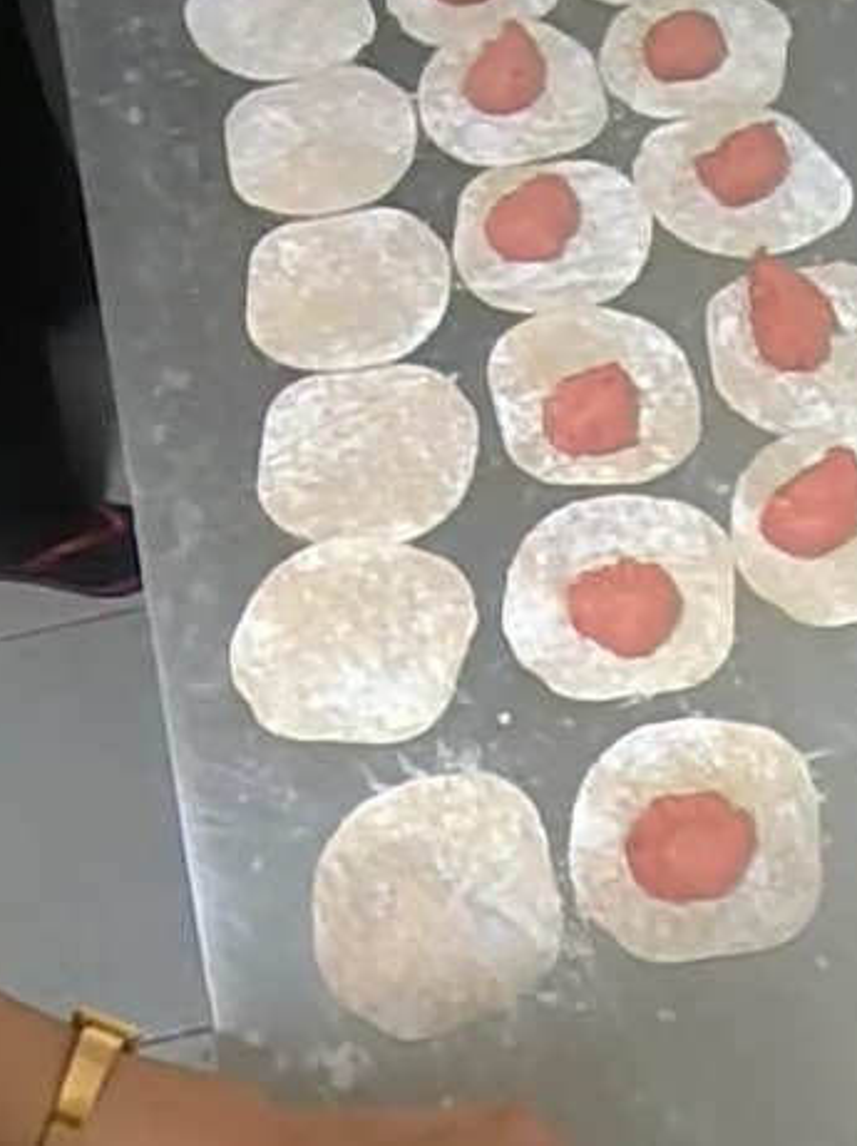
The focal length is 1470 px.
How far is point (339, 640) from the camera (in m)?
0.549
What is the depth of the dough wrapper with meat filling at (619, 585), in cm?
54.7
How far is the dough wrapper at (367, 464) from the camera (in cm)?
59.4
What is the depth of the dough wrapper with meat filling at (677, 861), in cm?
50.2
